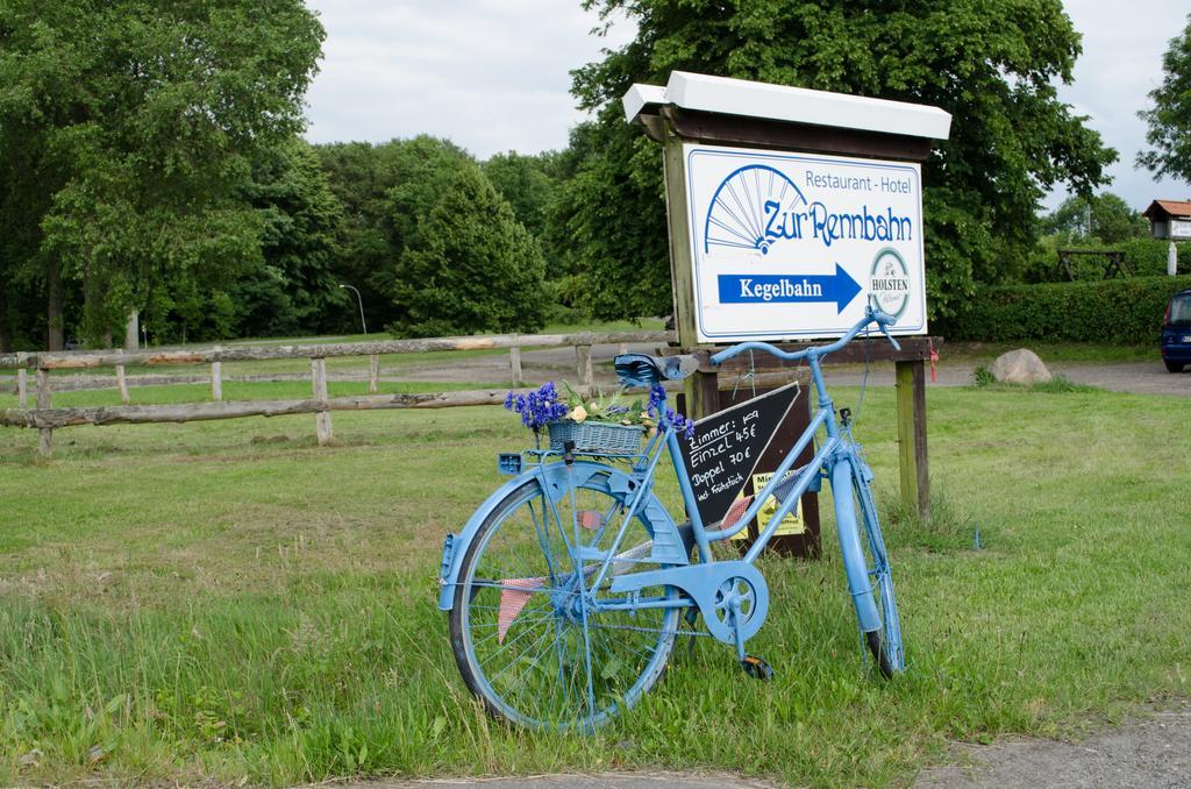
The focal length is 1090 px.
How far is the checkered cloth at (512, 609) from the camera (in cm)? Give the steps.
Opposite edges: (544, 578), (498, 642)
Real size ≈ 26.8 cm
Size in pixels = √((544 − 498)² + (642 − 578)²) = 79 px
Depth = focal length × real size / size in pixels = 1090 × 26.8 / 79 = 369.8 cm
